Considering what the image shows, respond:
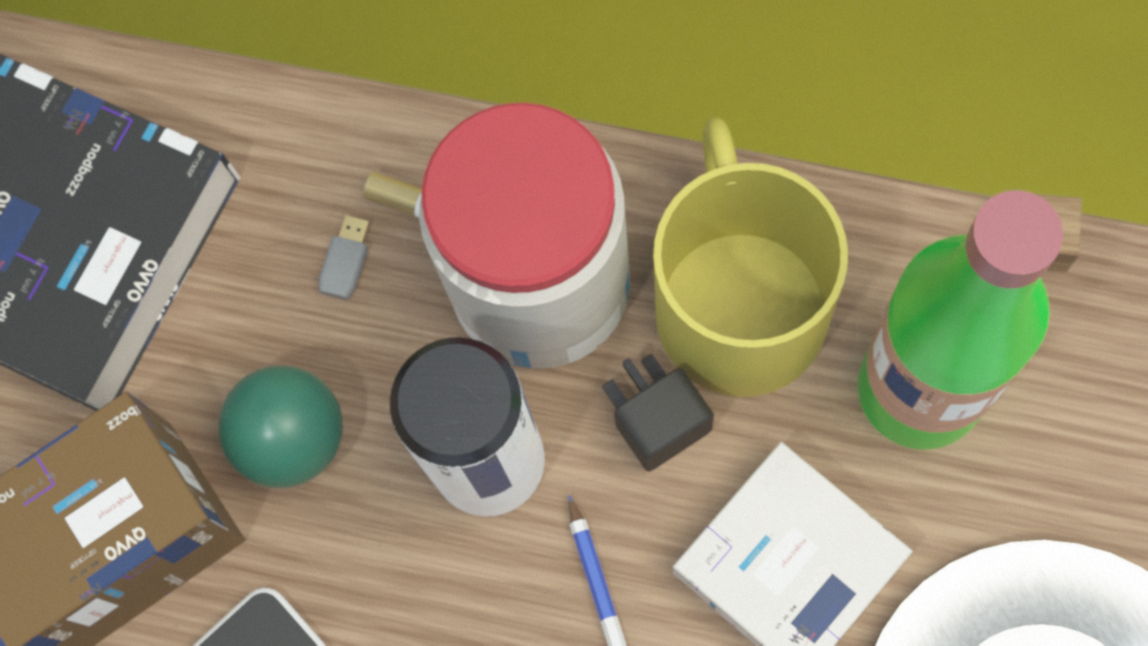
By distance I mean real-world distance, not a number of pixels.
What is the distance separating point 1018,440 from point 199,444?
386mm

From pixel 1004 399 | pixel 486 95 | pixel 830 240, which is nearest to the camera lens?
pixel 830 240

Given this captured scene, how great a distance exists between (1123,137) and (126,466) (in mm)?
1132

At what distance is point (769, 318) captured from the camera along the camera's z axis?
0.810 m

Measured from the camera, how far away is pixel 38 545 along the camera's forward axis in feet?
2.402

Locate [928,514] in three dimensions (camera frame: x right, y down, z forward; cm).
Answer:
(16.4, 8.8, 78.6)

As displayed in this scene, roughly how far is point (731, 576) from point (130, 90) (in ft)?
1.278

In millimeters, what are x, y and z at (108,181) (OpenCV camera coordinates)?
(-222, -68, 814)

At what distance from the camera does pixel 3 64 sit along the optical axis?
0.833m

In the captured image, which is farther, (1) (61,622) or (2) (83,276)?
(2) (83,276)

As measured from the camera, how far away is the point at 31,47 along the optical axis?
0.874m

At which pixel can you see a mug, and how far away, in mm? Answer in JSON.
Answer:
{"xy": [746, 273], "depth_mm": 817}

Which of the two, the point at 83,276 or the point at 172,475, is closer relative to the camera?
the point at 172,475

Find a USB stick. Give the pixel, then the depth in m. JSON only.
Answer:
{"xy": [344, 259], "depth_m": 0.824}

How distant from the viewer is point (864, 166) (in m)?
1.597

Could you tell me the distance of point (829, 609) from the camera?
75.1 centimetres

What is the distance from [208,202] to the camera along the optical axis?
0.829 m

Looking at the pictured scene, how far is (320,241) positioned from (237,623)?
18.8cm

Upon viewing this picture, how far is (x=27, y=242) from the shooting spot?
0.808 metres
